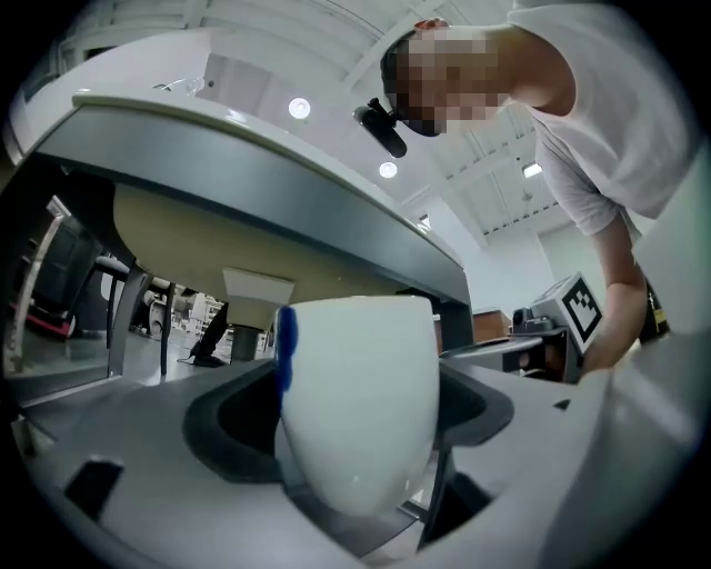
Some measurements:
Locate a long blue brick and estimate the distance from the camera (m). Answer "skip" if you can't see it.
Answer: skip
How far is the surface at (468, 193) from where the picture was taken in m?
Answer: 2.26
